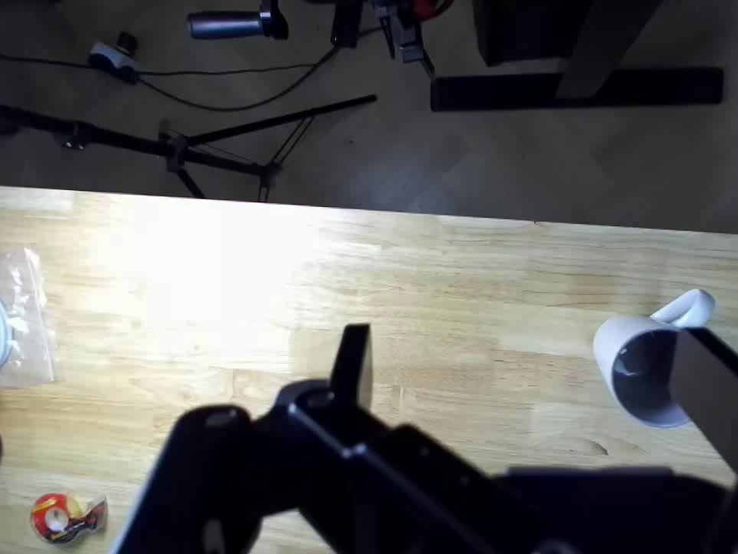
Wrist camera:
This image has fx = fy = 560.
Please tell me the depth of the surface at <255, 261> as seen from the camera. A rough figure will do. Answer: Its depth is about 64 centimetres.
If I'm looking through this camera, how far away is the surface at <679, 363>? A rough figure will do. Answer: The camera is 15 centimetres from the surface at <679, 363>.
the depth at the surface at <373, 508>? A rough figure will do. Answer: About 10 centimetres from the camera.
